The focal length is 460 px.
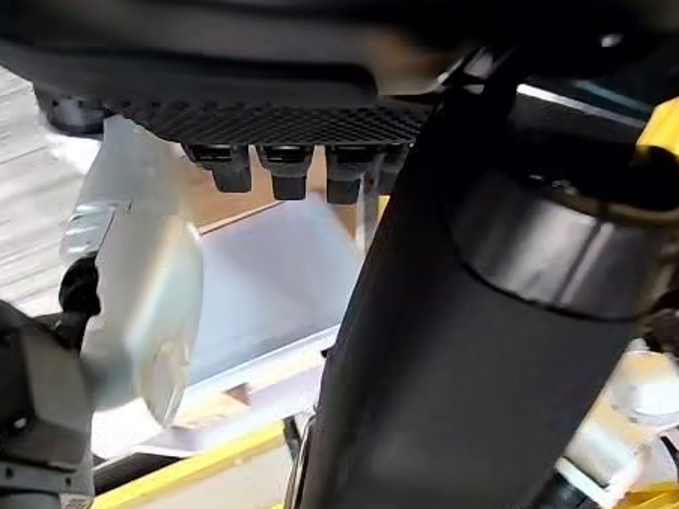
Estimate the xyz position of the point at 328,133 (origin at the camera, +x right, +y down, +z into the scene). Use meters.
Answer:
(-0.002, -0.022, 0.080)

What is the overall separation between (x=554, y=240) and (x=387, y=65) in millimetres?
31

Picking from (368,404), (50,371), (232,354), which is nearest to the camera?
(368,404)

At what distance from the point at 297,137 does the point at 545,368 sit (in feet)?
0.18

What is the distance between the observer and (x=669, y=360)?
37.4 cm

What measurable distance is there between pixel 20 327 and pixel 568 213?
19.7 centimetres

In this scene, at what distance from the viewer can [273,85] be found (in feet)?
0.20

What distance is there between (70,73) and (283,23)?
3.0 cm

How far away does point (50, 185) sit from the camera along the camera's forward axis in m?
0.82

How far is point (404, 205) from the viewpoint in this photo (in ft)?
0.21

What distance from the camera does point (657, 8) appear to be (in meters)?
0.05

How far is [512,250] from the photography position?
0.06 meters

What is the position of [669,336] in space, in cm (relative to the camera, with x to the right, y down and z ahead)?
(27.0, 6.7, 38.9)

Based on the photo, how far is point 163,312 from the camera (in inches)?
11.28

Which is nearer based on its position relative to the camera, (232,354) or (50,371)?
(50,371)

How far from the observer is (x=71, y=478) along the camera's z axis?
173mm

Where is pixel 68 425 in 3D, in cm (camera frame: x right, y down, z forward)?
(-10.5, 6.6, 17.6)

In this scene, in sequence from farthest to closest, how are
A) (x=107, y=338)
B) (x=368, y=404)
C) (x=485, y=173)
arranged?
(x=107, y=338) > (x=368, y=404) > (x=485, y=173)

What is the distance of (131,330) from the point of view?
26.2 centimetres

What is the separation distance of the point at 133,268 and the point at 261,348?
45.1 centimetres

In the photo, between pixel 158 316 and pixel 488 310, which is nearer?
pixel 488 310

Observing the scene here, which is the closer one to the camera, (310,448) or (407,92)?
(407,92)

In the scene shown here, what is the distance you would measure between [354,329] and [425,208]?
0.082 ft
